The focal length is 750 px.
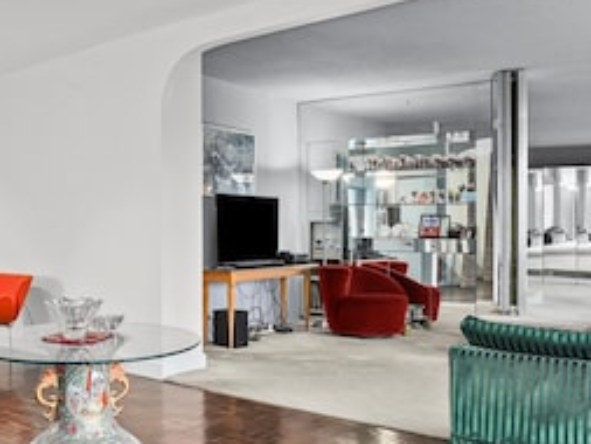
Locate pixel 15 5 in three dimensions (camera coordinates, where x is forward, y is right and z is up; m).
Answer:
(4.99, -1.95, 1.51)

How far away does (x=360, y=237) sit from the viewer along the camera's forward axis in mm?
10380

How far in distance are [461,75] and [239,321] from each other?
13.0 ft

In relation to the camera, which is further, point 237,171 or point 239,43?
point 237,171

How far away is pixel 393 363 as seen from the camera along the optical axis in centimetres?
694

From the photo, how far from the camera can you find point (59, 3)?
16.5 ft

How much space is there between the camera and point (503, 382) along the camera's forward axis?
377 cm

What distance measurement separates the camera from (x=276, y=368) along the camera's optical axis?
6520 millimetres

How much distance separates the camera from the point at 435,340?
332 inches

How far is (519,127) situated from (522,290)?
187 cm

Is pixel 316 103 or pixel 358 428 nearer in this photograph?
pixel 358 428

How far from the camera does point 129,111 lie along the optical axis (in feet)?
20.1

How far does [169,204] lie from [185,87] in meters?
1.00

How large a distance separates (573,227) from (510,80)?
334 inches

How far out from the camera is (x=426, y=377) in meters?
6.38

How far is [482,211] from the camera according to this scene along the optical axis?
9.73 m

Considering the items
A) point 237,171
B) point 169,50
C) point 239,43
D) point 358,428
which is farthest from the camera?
point 237,171

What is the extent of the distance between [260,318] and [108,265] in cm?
305

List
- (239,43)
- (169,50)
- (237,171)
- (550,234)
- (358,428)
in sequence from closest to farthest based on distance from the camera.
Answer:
(358,428) → (169,50) → (239,43) → (237,171) → (550,234)

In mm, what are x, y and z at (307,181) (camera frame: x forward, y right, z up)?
(10659, 105, 564)

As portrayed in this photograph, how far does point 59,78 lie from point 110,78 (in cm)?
75

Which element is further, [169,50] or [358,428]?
[169,50]

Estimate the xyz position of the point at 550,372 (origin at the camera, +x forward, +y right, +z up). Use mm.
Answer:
(3657, 1093, -671)
